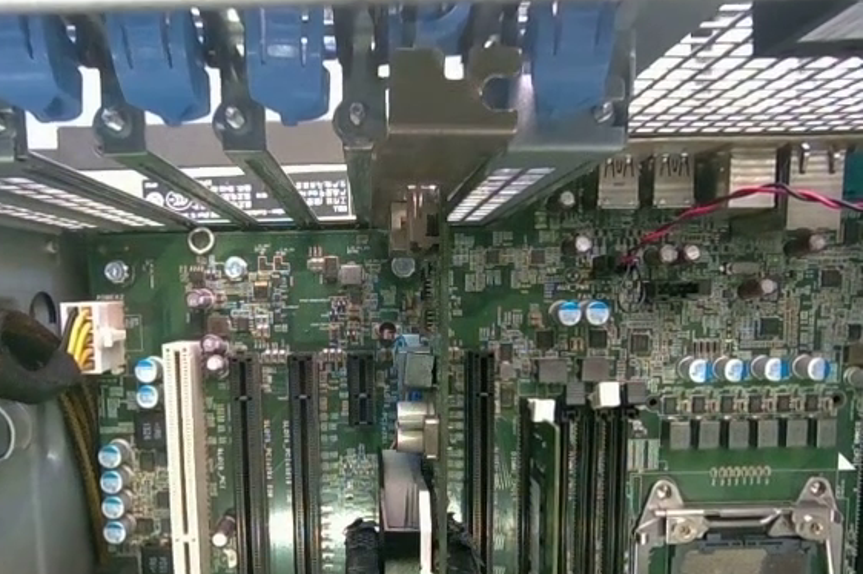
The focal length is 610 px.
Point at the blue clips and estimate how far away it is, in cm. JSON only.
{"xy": [157, 59], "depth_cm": 8.5}
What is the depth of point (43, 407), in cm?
19.7
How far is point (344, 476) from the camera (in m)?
0.217
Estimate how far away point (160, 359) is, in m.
0.211
